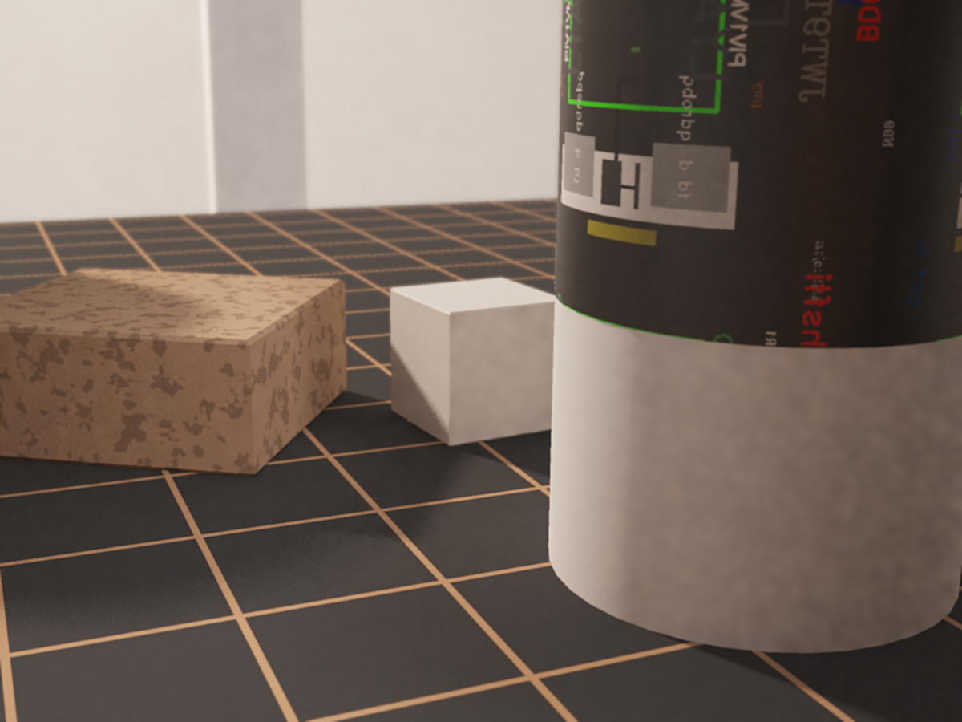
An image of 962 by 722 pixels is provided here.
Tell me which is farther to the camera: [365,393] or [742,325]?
[365,393]

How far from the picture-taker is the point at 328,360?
257 millimetres

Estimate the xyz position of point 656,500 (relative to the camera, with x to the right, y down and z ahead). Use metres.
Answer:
(0.023, 0.018, 0.158)

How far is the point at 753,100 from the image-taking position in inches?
5.55

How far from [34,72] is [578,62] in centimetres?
295.5

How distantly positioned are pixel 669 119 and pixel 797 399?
0.121 ft

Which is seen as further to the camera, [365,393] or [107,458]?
[365,393]

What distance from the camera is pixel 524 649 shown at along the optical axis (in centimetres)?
15.7

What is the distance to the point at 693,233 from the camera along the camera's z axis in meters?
0.15

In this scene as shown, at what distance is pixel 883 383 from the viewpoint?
14.9 centimetres

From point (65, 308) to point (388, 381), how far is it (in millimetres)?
75

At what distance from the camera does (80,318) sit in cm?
22.6

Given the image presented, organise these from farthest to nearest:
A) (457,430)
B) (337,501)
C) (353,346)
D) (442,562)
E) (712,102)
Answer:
(353,346), (457,430), (337,501), (442,562), (712,102)

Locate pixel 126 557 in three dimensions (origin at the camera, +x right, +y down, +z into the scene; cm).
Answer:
(-5.3, 2.9, 18.4)

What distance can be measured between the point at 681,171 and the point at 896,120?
0.081 feet

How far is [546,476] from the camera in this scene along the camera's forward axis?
220mm

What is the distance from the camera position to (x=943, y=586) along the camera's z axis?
16.5 cm
